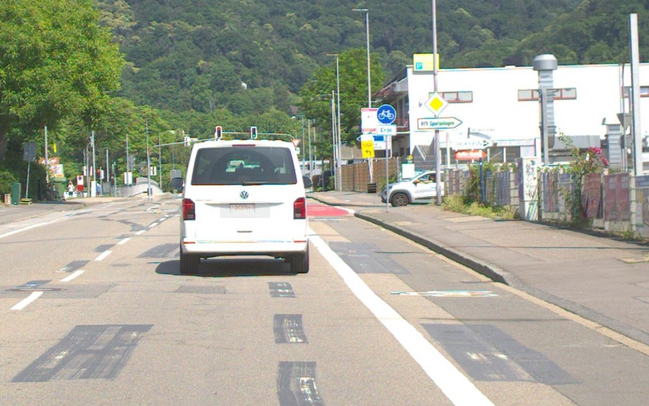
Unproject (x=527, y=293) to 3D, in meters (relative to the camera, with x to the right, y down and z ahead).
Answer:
(2.49, 1.10, 23.49)

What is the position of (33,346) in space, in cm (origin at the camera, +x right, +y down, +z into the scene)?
(-252, 123, 1637)

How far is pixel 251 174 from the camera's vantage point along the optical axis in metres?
26.7

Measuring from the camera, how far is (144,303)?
2127 centimetres

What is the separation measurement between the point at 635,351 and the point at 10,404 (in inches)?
240

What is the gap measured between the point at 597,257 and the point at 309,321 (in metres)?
9.76

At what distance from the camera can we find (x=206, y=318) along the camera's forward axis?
1937 cm

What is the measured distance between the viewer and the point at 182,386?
1329 cm

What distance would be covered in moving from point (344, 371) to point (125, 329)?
4.18 metres

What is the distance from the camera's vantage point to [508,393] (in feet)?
42.7

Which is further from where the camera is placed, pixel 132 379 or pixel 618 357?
pixel 618 357

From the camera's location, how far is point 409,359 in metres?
15.4

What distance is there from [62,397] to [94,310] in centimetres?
759

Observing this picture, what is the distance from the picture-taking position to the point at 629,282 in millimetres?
23678

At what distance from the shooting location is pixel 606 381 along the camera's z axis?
13994 millimetres

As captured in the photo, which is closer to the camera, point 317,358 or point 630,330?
point 317,358

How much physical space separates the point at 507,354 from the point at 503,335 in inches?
68.0

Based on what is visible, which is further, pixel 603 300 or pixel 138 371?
pixel 603 300

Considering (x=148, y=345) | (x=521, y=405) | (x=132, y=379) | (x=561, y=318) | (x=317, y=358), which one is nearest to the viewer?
(x=521, y=405)

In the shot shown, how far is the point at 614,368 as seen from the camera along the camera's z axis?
14.9 meters

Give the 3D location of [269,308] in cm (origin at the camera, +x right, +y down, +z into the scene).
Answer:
(-59, 113, 2043)

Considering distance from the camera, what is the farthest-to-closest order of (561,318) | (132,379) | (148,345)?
(561,318) > (148,345) > (132,379)

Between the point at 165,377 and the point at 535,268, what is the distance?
1340 cm
